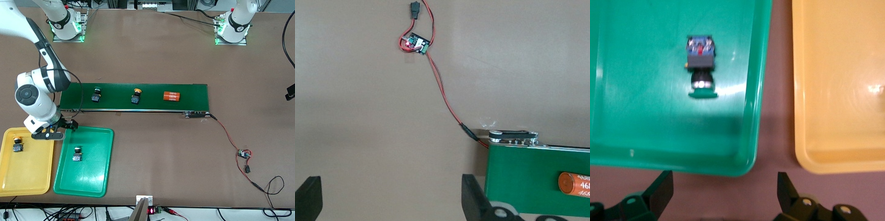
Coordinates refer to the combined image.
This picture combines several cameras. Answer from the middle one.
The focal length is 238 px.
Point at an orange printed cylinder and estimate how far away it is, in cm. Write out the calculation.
Location: (580, 184)
Opposite edges: (578, 195), (582, 174)
Size in the image = sqrt((582 - 578)^2 + (195 - 174)^2) = 21 px
Real size ≈ 4.4 cm
Depth = focal length * real size / size in the image = 238 * 4.4 / 21 = 49.9 cm
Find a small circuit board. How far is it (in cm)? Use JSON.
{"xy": [418, 43], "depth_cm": 54.7}
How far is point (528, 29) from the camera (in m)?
0.560
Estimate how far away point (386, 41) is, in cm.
55.6
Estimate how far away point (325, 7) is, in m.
0.547
